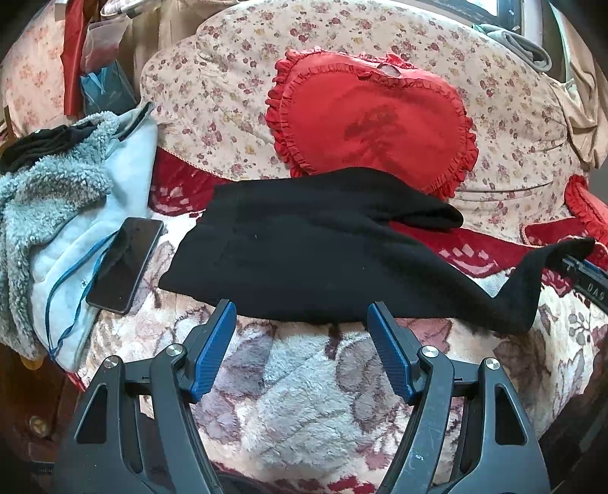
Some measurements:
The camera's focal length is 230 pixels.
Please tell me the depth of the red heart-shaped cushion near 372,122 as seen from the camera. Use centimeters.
roughly 35.2 centimeters
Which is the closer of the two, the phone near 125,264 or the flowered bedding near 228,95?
the phone
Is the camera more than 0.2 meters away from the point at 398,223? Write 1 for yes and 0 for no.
1
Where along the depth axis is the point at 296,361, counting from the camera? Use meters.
roughly 0.198 meters
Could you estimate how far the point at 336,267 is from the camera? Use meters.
roughly 0.249 meters
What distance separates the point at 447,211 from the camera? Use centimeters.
roughly 32.0 centimeters
